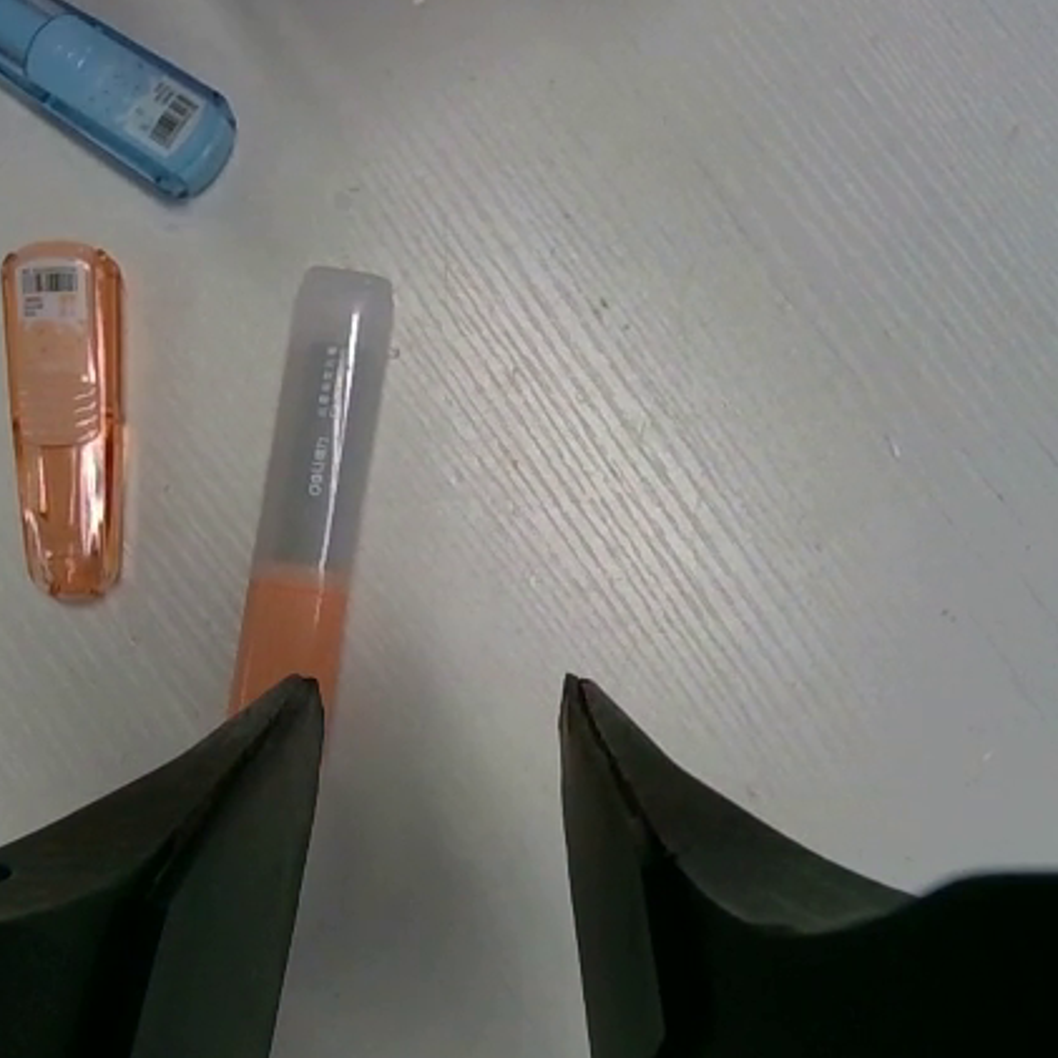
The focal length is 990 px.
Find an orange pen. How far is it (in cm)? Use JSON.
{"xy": [66, 415], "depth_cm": 23.4}
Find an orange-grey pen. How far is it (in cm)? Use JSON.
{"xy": [320, 456], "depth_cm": 23.3}
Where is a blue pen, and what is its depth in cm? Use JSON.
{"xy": [81, 76], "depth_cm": 23.3}
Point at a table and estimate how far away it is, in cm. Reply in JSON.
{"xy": [883, 350], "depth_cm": 25.2}
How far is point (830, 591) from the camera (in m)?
0.251
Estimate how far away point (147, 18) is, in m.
0.247
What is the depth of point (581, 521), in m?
0.250
